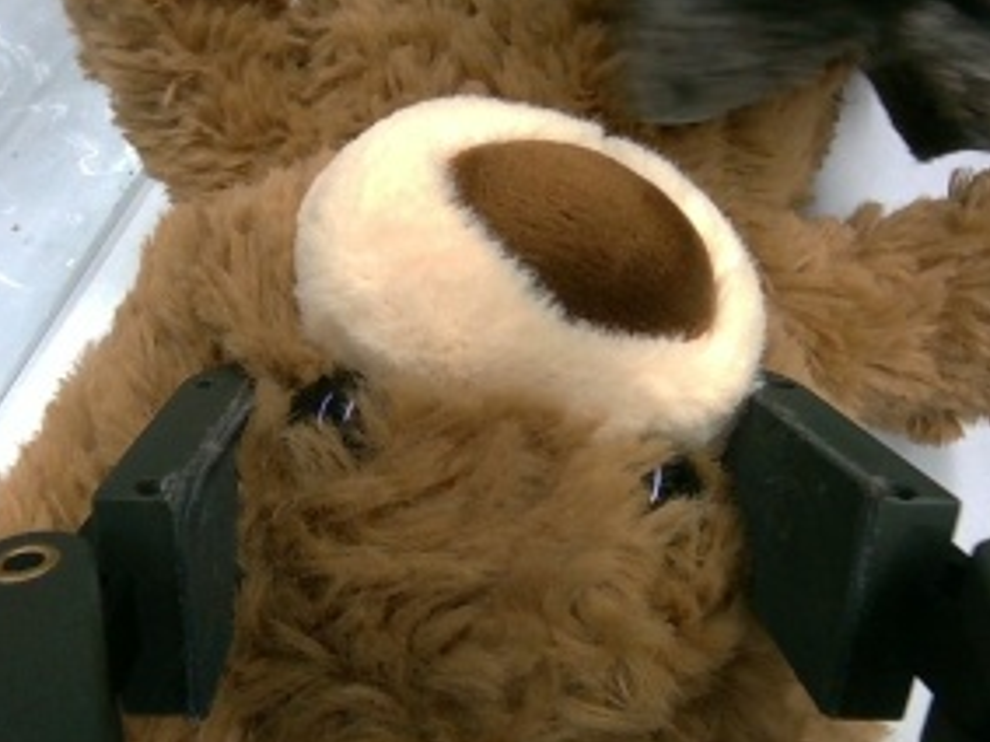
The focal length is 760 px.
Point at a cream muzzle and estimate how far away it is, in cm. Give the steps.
Location: (526, 264)
Edge pixels: (302, 203), (763, 317)
Size in the image = sqrt((763 - 302)^2 + (317 - 203)^2) = 475 px
Actual size ≈ 5.6 cm
Distance = focal length * actual size / size in the image = 760 * 5.6 / 475 = 9.0 cm
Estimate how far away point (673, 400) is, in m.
0.083
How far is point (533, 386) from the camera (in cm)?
8.2
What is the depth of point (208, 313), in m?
0.095
